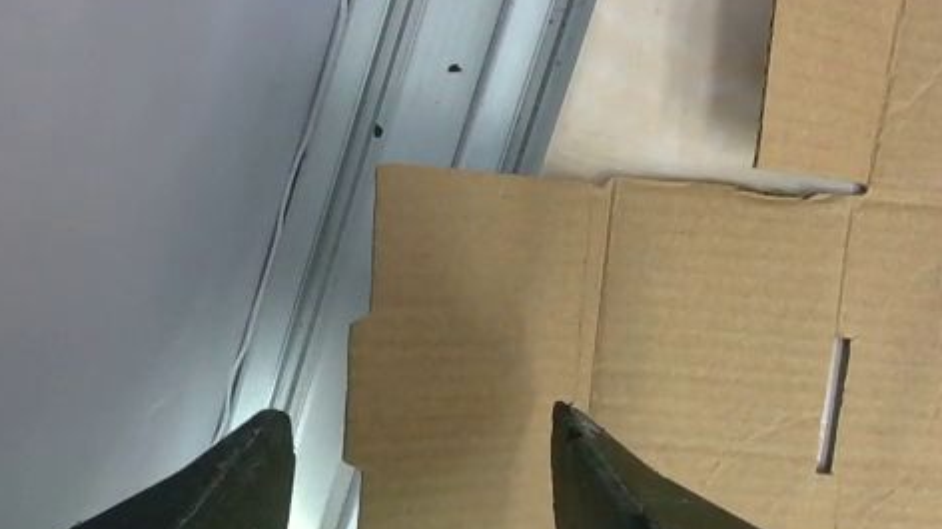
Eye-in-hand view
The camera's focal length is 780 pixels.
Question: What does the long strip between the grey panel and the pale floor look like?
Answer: a silvery, grooved metal track

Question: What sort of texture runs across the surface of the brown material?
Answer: faint parallel ridges

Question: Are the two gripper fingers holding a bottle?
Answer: No, there is no bottle between the gripper fingers.

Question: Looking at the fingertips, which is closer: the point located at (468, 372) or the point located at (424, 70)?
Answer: the point located at (468, 372)

